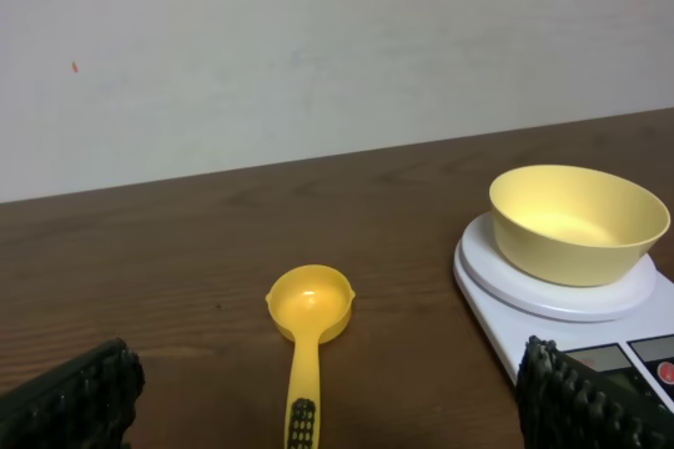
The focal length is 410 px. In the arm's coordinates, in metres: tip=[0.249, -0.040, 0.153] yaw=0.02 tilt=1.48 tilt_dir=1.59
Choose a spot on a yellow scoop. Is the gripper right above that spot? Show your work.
Yellow scoop: at (311, 294)
Going straight down, the gripper lands: below the picture
Offset right in the picture ≈ -0.027 m
Offset up in the picture ≈ 0.191 m
Picture right, in the arm's axes = (cos(yaw), sin(yaw)) = (cos(0.02), sin(0.02)) = (1.000, 0.020)
Picture up, in the arm's axes = (-sin(yaw), cos(yaw)) = (-0.020, 1.000)
Move = offset right · picture right + offset up · picture up = -0.027 · (1.000, 0.020) + 0.191 · (-0.020, 1.000) = (-0.031, 0.190) m
New position = tip + move = (0.249, -0.040) + (-0.031, 0.190) = (0.218, 0.150) m
Distance to move = √((-0.031)² + 0.190²) = 0.193 m
Lined up (within 0.02 m)? 0.193 ≥ 0.02, so no
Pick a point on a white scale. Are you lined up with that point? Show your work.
White scale: at (630, 326)
Going straight down, the gripper lands: below the picture
Offset right in the picture ≈ 0.192 m
Offset up in the picture ≈ 0.131 m
Picture right, in the arm's axes = (cos(yaw), sin(yaw)) = (cos(0.02), sin(0.02)) = (1.000, 0.020)
Picture up, in the arm's axes = (-sin(yaw), cos(yaw)) = (-0.020, 1.000)
Move = offset right · picture right + offset up · picture up = 0.192 · (1.000, 0.020) + 0.131 · (-0.020, 1.000) = (0.189, 0.135) m
New position = tip + move = (0.249, -0.040) + (0.189, 0.135) = (0.438, 0.095) m
Distance to move = √(0.189² + 0.135²) = 0.232 m
Lined up (within 0.02 m)? 0.232 ≥ 0.02, so no
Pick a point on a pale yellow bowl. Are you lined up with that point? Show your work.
Pale yellow bowl: at (581, 222)
Going straight down, the gripper lands: below the picture
Offset right in the picture ≈ 0.201 m
Offset up in the picture ≈ 0.224 m
Picture right, in the arm's axes = (cos(yaw), sin(yaw)) = (cos(0.02), sin(0.02)) = (1.000, 0.020)
Picture up, in the arm's axes = (-sin(yaw), cos(yaw)) = (-0.020, 1.000)
Move = offset right · picture right + offset up · picture up = 0.201 · (1.000, 0.020) + 0.224 · (-0.020, 1.000) = (0.197, 0.228) m
New position = tip + move = (0.249, -0.040) + (0.197, 0.228) = (0.446, 0.188) m
Distance to move = √(0.197² + 0.228²) = 0.301 m
Lined up (within 0.02 m)? 0.301 ≥ 0.02, so no
